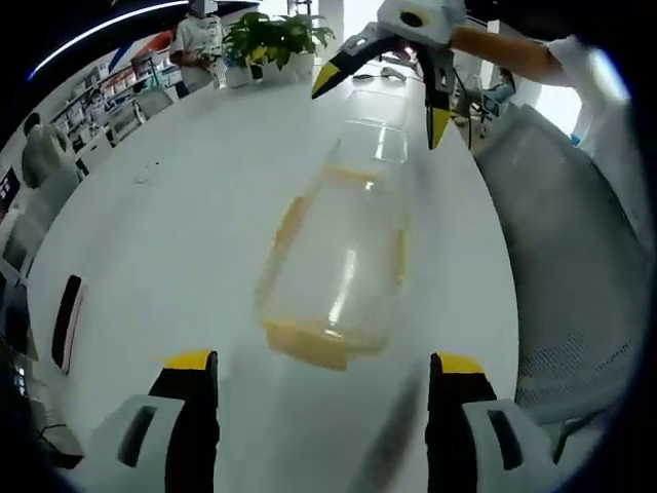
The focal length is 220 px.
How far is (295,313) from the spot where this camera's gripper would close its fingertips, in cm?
4.4

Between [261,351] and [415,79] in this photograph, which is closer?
[261,351]

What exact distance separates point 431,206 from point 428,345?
158 mm

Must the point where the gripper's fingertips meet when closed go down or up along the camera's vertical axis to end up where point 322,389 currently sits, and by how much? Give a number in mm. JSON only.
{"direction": "down", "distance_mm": 43}

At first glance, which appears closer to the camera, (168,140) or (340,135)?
(340,135)

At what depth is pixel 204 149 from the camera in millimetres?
318

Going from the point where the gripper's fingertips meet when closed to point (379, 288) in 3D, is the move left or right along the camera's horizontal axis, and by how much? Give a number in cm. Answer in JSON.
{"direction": "right", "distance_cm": 4.6}

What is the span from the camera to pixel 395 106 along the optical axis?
1.457ft

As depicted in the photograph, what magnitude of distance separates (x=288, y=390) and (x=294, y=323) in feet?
0.171

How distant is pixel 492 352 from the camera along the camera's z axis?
13.6 centimetres

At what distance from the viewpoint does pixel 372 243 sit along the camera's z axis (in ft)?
0.650

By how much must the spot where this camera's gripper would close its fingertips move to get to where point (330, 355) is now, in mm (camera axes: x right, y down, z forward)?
(5, 22, 20)

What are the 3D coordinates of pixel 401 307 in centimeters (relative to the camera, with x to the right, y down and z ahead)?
(6.1, 4.3, 16.5)

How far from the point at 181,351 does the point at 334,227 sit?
182 millimetres

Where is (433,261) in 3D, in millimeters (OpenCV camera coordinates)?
(102, 6, 189)

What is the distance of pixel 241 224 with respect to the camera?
21.3 centimetres

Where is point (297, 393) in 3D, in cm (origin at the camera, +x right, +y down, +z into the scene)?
(-2.0, 9.7, 12.9)

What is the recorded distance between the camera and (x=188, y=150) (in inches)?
12.83

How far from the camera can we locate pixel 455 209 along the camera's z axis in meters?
0.230

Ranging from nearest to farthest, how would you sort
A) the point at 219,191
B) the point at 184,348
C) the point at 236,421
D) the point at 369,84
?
the point at 236,421 < the point at 184,348 < the point at 219,191 < the point at 369,84

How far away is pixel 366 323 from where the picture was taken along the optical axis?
157 mm

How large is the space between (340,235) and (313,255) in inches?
1.28

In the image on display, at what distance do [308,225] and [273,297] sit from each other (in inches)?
3.11

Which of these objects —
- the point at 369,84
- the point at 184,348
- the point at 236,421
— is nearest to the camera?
the point at 236,421

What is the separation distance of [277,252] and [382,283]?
96 millimetres

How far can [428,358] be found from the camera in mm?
140

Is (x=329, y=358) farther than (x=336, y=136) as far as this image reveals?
No
